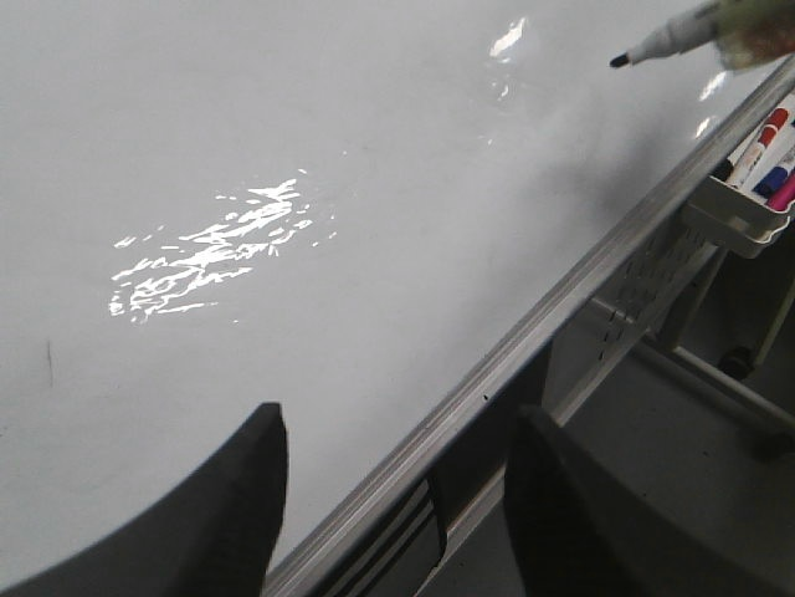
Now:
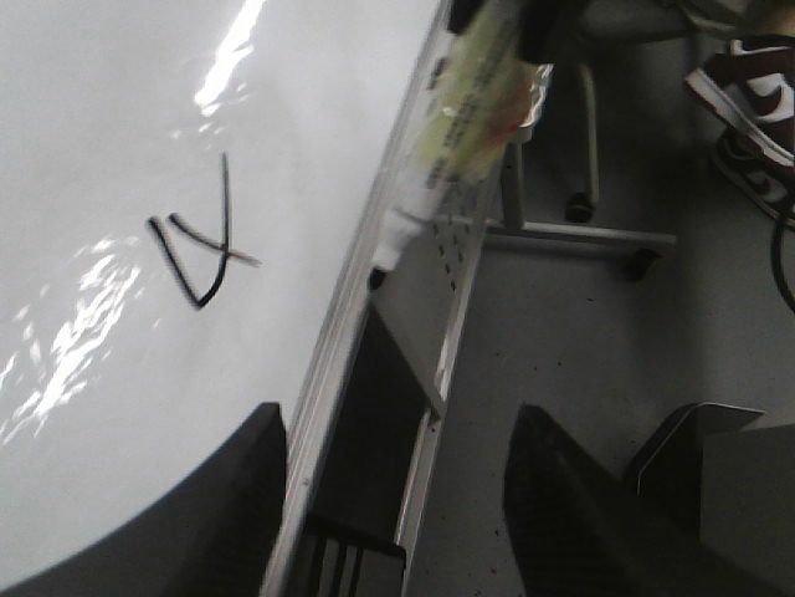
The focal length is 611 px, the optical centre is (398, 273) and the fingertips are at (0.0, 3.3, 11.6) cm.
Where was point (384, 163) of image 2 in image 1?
[655, 194]
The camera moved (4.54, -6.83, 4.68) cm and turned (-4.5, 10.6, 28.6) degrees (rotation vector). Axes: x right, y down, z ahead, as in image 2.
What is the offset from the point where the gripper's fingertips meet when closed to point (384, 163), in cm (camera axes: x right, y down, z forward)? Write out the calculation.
Same point in image 1: (655, 194)
Lens distortion: small
Corrected for the turn = (655, 194) rotated by (4.5, -10.6, -28.6) degrees = (461, 68)
Disparity in y = 68 - 163 = -95 px
Pixels from centre = 68 - 273 = -205 px
Depth = (focal length · move down - pixels from centre · move ahead) / disparity = (611 · (-6.83) - (-205) · 4.68) / (-95) = (-4173.13 - (-959.4)) / (-95) = -3213.73 / (-95) = 33.8 cm
Right of the camera = (x - centre x) · depth / focal length = (384 - 398) · 33.8 / 611 = -0.8 cm
Down from the camera = (y - centre y) · depth / focal length = (163 - 273) · 33.8 / 611 = -6.1 cm
Offset = (right, down, depth) - fingertips = (-0.8, -6.1, 33.8) - (0.0, 3.3, 11.6) = (-0.8, -9.4, 22.2) cm
Between the fingers? no
